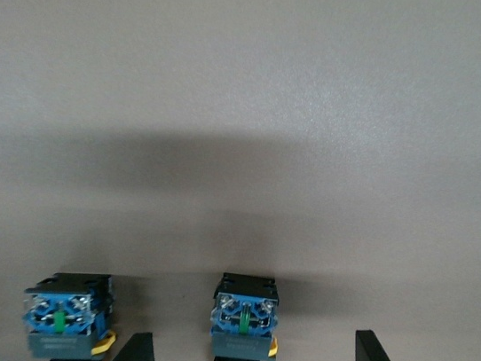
Which direction, left or right, in the image should the red button seen at (67,323) be carried to place it onto the yellow button seen at (241,335)?
[a] left
[b] right
Answer: b
Which way, right or left in the camera view, would the yellow button seen at (241,335) need to slide to close the horizontal gap with the red button seen at (67,323)?
[a] left
[b] right
Answer: a
